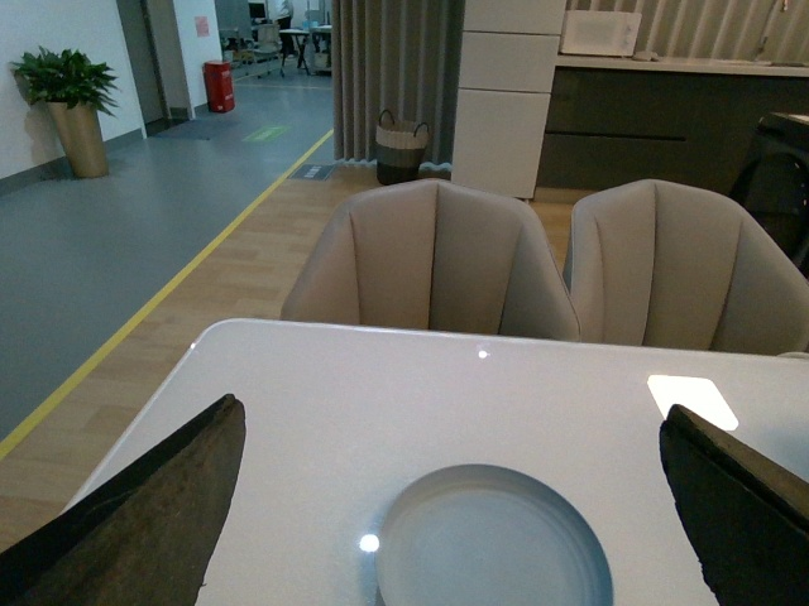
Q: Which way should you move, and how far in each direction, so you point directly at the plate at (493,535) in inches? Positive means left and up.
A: -2.9, -13.4
